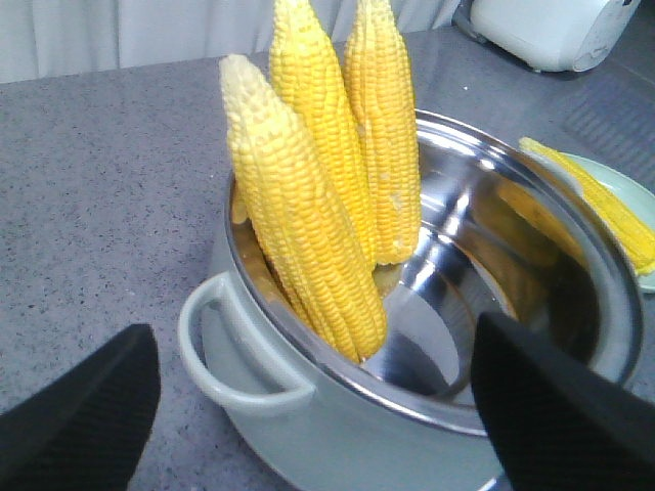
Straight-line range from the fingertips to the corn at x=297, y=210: 13 centimetres.
